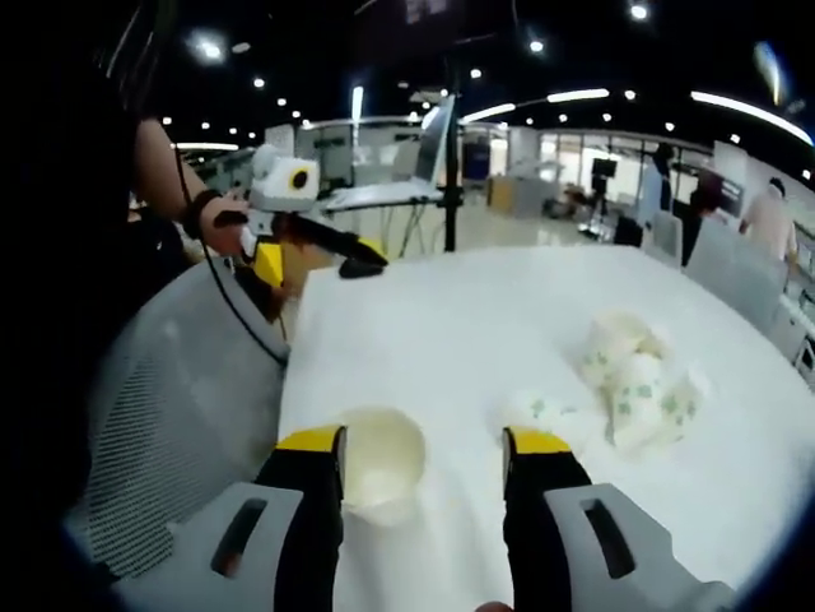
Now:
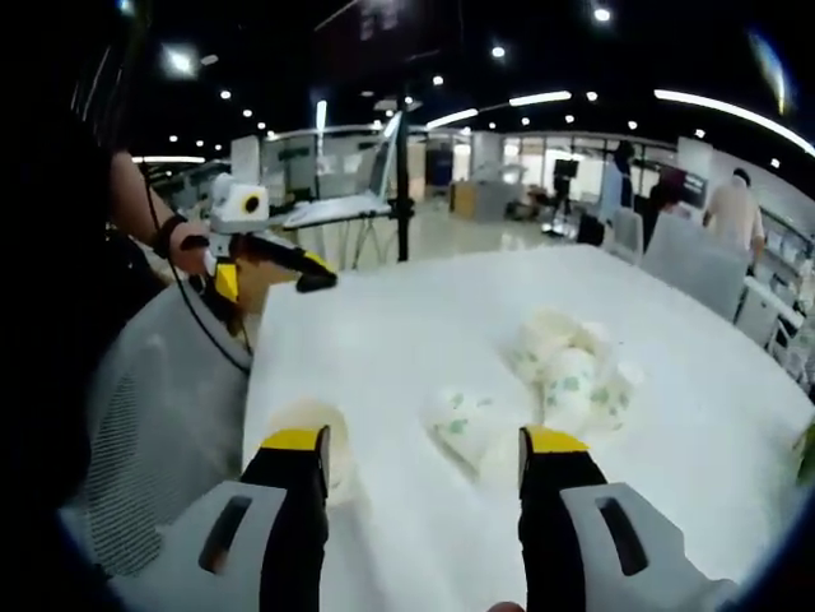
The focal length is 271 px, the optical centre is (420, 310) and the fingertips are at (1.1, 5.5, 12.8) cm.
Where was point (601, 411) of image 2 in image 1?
[669, 420]
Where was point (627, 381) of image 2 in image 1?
[697, 391]
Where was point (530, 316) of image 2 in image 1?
[603, 318]
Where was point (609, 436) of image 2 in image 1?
[672, 446]
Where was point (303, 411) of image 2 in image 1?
[365, 412]
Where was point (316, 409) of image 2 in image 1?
[377, 411]
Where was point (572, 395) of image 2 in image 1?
[645, 403]
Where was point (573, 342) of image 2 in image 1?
[640, 347]
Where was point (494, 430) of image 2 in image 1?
[580, 439]
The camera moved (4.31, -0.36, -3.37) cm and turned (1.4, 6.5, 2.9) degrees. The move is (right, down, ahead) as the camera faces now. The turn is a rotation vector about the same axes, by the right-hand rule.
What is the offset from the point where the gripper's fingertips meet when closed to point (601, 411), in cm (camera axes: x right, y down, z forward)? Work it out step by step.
In image 1: (669, 420)
Lens distortion: too large to triangulate
Depth ≈ 22.9 cm
Right of the camera ≈ 19.4 cm
Down from the camera ≈ 10.8 cm
From the fingertips = (right, down, depth) − fingertips = (19.4, 10.8, 22.9) − (1.1, 5.5, 12.8) = (18.3, 5.3, 10.1) cm
Would closing now pinch that exact spot? no
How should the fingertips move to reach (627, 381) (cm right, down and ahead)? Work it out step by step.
In image 1: (697, 391)
Lens distortion: too large to triangulate
Depth ≈ 20.7 cm
Right of the camera ≈ 20.7 cm
Down from the camera ≈ 7.2 cm
From the fingertips = (right, down, depth) − fingertips = (20.7, 7.2, 20.7) − (1.1, 5.5, 12.8) = (19.6, 1.7, 7.9) cm
Would closing now pinch that exact spot? no
